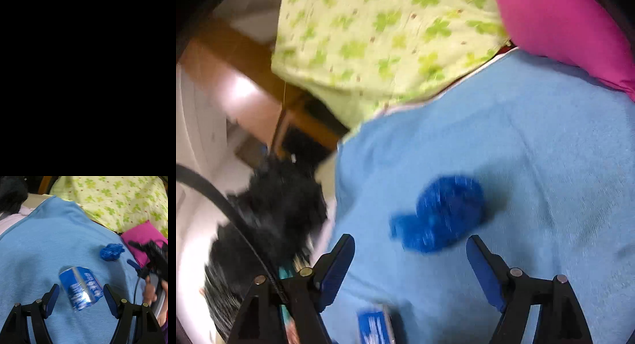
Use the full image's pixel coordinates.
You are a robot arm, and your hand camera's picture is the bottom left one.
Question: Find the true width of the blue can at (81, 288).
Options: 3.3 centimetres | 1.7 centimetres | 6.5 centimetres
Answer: 6.5 centimetres

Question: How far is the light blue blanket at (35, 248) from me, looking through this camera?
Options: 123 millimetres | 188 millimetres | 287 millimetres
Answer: 188 millimetres

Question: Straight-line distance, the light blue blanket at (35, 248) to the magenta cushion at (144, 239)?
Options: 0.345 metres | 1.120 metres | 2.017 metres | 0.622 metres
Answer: 0.622 metres

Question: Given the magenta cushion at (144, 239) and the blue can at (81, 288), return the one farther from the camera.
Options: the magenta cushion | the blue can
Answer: the magenta cushion

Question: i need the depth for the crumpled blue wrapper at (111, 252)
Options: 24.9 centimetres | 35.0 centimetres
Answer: 24.9 centimetres

